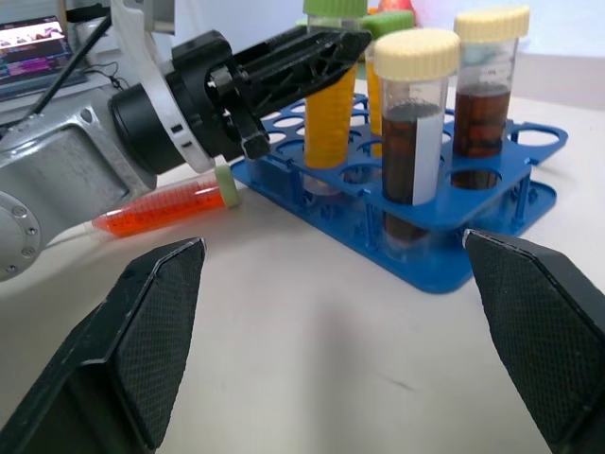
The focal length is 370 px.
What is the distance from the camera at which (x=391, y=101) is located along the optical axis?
0.542 ft

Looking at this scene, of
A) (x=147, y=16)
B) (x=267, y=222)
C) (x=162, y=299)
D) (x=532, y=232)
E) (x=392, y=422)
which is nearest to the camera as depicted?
(x=162, y=299)

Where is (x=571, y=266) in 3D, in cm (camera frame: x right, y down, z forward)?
(5.2, 0.8, 7.0)

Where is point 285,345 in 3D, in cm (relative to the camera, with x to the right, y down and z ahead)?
(-0.6, 5.6, 17.5)

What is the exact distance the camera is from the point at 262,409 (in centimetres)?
15.0

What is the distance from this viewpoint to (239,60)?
7.76 inches

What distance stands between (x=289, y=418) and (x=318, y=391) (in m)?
0.016

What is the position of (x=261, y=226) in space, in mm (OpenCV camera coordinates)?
(-26, 0, 269)

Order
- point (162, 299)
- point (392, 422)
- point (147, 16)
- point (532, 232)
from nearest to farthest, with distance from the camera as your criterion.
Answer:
point (162, 299) → point (392, 422) → point (147, 16) → point (532, 232)

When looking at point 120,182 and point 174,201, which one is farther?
point 174,201

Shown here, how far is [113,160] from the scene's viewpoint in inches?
7.44

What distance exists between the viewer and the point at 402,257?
0.206m

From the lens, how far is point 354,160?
24.2 cm

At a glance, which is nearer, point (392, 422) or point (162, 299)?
point (162, 299)

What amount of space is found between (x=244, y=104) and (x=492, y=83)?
0.427 ft

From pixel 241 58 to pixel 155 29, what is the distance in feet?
0.144

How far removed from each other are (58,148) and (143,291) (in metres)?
0.149

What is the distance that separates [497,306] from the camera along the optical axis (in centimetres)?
8.5

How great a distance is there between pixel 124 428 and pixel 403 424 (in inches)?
4.14

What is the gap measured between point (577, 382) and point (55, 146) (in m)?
0.208

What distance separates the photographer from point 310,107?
0.736 feet

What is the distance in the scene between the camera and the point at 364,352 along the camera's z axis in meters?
0.164

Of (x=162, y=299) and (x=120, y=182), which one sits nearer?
(x=162, y=299)
